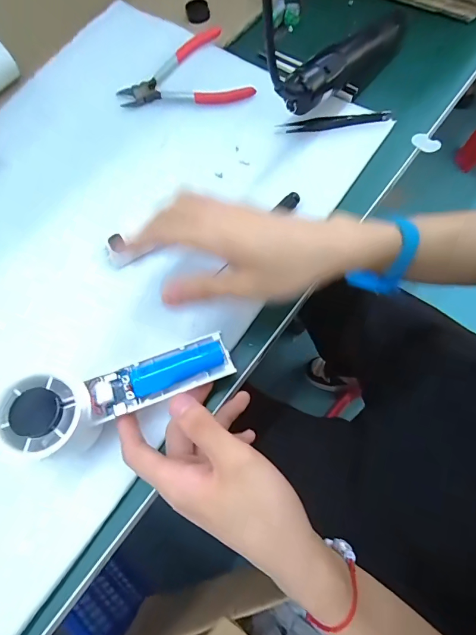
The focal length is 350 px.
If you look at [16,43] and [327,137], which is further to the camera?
[16,43]

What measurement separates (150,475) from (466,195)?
1316mm

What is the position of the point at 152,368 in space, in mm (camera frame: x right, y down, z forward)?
(-61, 36, 248)

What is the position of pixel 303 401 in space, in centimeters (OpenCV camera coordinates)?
(17.6, 22.5, 93.0)

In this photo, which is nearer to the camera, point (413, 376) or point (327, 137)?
point (327, 137)

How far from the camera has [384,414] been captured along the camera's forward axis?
0.456 metres

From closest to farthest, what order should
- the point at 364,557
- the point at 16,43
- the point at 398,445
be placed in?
the point at 364,557, the point at 398,445, the point at 16,43

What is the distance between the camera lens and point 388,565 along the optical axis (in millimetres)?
393

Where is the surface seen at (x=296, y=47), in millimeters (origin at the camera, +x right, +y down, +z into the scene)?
(75, -345, 445)

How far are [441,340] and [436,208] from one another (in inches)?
36.27

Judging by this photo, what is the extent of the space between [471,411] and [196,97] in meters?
0.485

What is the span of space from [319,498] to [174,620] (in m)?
0.432

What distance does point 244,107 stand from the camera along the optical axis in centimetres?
39.2

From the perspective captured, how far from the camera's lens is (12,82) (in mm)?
428

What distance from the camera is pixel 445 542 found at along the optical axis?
15.32 inches

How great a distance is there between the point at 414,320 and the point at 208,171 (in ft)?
1.059

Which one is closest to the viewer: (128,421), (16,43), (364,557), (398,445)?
(128,421)

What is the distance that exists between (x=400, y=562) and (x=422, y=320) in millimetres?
286

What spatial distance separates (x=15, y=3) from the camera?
0.817 meters

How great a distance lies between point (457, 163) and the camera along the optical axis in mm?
1154

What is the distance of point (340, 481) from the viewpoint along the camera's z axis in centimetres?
44.6

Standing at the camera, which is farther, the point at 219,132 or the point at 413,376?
the point at 413,376

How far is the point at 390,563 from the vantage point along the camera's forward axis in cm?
39.3
